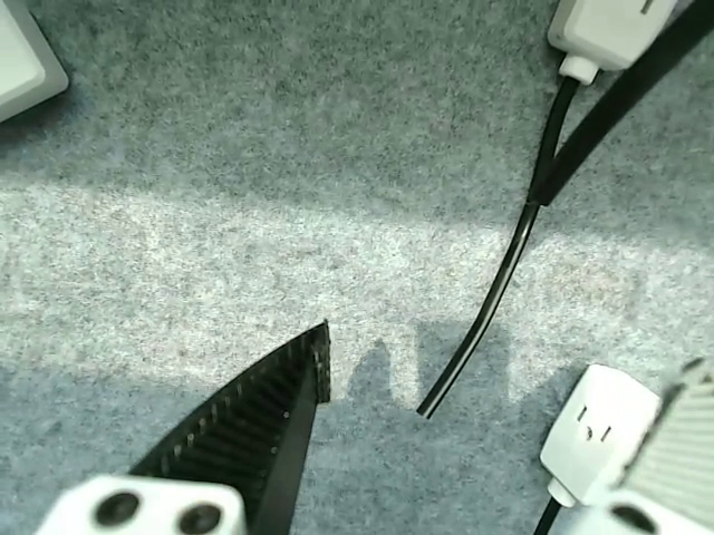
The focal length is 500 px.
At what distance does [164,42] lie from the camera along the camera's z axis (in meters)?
0.169

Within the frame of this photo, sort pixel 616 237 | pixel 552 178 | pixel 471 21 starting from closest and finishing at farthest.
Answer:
pixel 552 178
pixel 471 21
pixel 616 237

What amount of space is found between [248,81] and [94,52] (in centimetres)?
5.2

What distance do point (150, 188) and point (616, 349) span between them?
0.627 feet

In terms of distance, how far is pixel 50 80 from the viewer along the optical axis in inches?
6.23

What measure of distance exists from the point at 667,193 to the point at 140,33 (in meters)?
0.194

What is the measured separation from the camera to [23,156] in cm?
17.9

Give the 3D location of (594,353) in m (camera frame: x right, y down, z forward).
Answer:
(0.096, 0.035, 0.205)

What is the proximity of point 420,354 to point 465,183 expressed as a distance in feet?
0.230

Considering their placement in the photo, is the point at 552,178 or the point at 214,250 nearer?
the point at 552,178

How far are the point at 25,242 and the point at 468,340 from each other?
170 millimetres

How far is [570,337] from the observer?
203 millimetres

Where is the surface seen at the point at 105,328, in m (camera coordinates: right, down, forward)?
(-0.098, 0.024, 0.197)

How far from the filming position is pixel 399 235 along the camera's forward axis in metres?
0.189

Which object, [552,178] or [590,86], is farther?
[590,86]

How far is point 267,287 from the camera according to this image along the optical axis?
19.3cm

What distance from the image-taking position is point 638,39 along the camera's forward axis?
157 millimetres

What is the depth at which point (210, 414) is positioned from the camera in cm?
9.4

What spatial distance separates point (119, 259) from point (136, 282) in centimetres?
1.1

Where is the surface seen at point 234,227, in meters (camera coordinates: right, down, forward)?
(-0.046, -0.015, 0.187)

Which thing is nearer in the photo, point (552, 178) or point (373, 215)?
point (552, 178)

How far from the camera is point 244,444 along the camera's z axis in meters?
0.090

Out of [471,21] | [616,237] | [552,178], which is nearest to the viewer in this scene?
[552,178]
